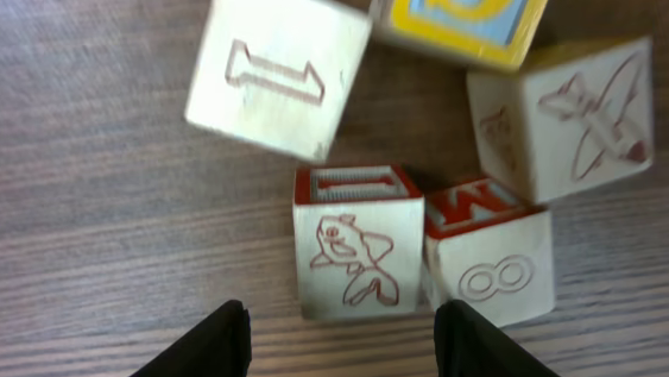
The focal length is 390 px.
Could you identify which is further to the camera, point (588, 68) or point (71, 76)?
point (71, 76)

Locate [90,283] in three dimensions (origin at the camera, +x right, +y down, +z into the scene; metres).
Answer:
(-0.074, 0.029, 0.121)

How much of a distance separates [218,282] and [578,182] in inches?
4.12

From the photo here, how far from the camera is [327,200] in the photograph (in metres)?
0.087

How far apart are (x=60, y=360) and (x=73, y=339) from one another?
0.010 metres

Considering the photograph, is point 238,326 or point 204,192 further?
point 204,192

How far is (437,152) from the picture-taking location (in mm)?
113

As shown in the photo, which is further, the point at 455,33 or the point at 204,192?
the point at 204,192

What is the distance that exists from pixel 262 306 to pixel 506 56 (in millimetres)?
101

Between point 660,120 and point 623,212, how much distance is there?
3.1cm

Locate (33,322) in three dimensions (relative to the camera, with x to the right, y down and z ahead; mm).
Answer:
(-94, 42, 124)

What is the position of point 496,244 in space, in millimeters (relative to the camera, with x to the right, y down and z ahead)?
(38, 13, 90)

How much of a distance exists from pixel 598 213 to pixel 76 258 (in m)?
0.165

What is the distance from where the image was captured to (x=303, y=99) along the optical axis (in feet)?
0.249

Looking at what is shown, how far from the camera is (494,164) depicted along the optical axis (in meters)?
0.103

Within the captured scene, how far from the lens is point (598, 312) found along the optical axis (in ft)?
0.453

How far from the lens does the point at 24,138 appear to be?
105 mm

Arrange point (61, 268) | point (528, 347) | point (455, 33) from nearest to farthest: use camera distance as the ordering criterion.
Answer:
point (455, 33) → point (61, 268) → point (528, 347)

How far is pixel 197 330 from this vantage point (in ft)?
0.252

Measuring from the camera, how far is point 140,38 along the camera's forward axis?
98 millimetres

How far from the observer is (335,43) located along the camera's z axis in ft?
0.240

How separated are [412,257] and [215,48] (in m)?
0.061

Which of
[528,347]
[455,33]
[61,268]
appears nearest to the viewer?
[455,33]
